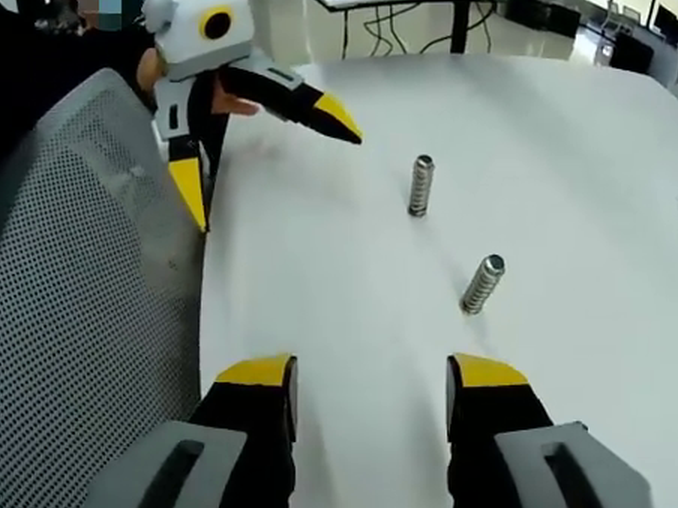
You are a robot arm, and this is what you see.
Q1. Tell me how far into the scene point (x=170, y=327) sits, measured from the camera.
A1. About 0.234m

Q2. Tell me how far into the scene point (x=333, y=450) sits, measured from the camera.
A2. About 0.165m

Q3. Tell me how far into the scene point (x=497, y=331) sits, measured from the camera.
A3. About 0.197m

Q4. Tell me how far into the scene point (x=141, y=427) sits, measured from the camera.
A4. About 0.166m

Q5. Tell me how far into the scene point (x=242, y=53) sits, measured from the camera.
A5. About 0.210m

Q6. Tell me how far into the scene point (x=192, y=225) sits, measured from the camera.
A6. About 0.294m

